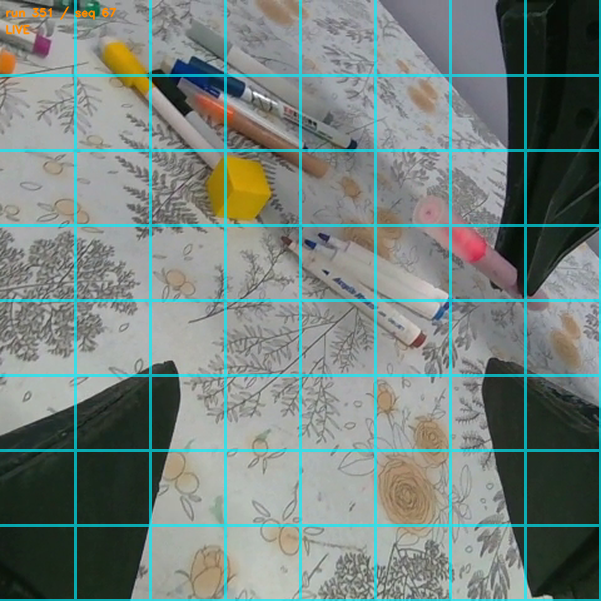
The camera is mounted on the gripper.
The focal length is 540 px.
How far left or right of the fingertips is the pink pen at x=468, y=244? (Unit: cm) right by 5.3
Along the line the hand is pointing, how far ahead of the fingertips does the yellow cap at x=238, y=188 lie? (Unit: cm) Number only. 15.9
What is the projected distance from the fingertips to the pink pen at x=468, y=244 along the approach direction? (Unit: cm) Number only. 7.2
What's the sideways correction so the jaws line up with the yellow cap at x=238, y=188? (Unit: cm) left by 5.3
